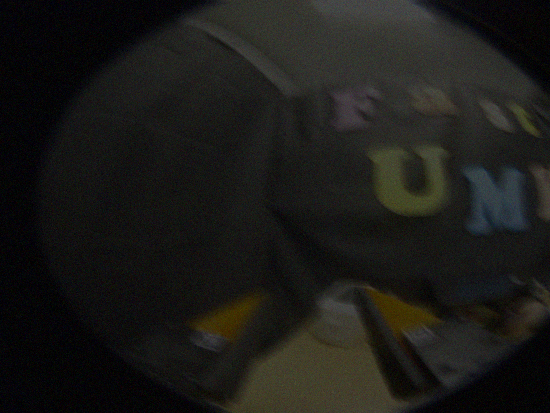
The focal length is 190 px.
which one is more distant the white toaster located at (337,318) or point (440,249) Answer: point (440,249)
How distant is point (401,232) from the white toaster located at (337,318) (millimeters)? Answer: 482
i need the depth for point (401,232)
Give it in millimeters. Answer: 613
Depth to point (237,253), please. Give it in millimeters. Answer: 750
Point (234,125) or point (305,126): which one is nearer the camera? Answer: point (234,125)
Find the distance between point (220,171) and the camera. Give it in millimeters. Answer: 736
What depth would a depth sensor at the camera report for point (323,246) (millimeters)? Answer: 816
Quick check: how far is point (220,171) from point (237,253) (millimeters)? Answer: 394
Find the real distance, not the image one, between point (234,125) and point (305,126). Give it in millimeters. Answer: 461
